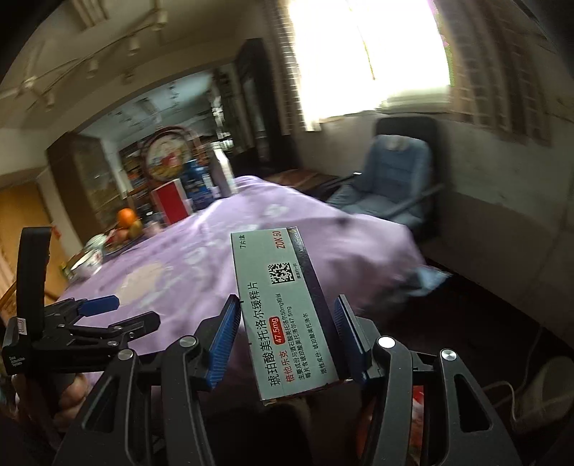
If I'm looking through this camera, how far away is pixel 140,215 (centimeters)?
about 61.4 centimeters
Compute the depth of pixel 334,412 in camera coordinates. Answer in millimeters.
about 666 millimeters
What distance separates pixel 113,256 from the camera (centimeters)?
about 64.0 centimeters
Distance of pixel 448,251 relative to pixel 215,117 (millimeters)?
about 5221 millimeters
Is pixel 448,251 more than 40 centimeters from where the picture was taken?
yep
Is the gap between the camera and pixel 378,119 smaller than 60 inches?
yep
